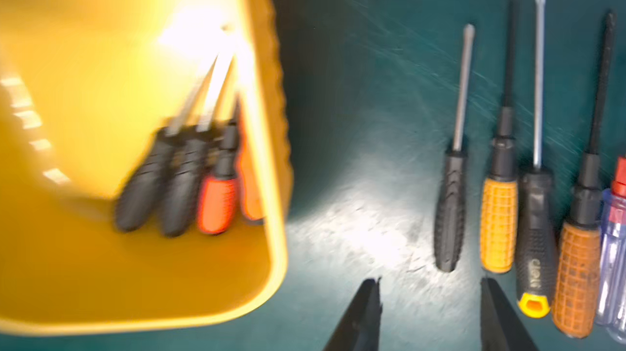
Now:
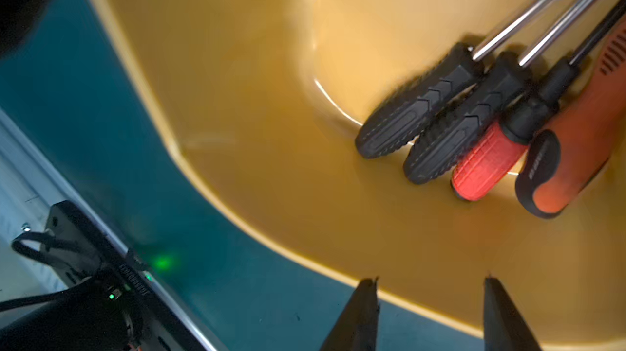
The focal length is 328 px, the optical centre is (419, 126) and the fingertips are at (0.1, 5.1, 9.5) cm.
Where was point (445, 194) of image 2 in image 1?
[196, 235]
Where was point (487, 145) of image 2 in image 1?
[207, 188]
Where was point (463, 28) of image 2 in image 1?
[159, 113]
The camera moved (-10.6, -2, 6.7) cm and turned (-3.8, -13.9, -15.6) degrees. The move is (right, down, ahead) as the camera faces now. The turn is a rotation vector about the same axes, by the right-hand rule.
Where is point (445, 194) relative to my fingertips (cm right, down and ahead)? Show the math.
Match in image 1: (196, 235)
Lens distortion: small
Without the rotation = (196, 235) rotated by (3.8, 13.9, 15.6) degrees = (284, 155)
Shift in x = 284 - 445 = -161 px
Pixels from centre = 284 - 419 = -135 px
Depth = (focal length * move right - pixels from centre * move ahead) / shift = (328 * (-10.6) - (-135) * 6.7) / (-161) = (-3476.8 - (-904.5)) / (-161) = -2572.3 / (-161) = 16.0 cm
Right of the camera ≈ 1.3 cm
Down from the camera ≈ 3.1 cm
From the fingertips = (right, down, depth) - fingertips = (1.3, 3.1, 16.0) - (0.1, 5.1, 9.5) = (1.2, -2.0, 6.5) cm
Between the fingers? no
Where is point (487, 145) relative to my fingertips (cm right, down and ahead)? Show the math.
Match in image 1: (207, 188)
Lens distortion: small
Without the rotation = (207, 188) rotated by (3.8, 13.9, 15.6) degrees = (301, 118)
Shift in x = 301 - 487 = -186 px
Pixels from centre = 301 - 419 = -118 px
Depth = (focal length * move right - pixels from centre * move ahead) / shift = (328 * (-10.6) - (-118) * 6.7) / (-186) = (-3476.8 - (-790.6)) / (-186) = -2686.2 / (-186) = 14.4 cm
Right of the camera = (x - centre x) * depth / focal length = (487 - 419) * 14.4 / 328 = 3.0 cm
Down from the camera = (y - centre y) * depth / focal length = (145 - 126) * 14.4 / 328 = 0.8 cm
From the fingertips = (right, down, depth) - fingertips = (3.0, 0.8, 14.4) - (0.1, 5.1, 9.5) = (2.9, -4.3, 4.9) cm
Between the fingers? no
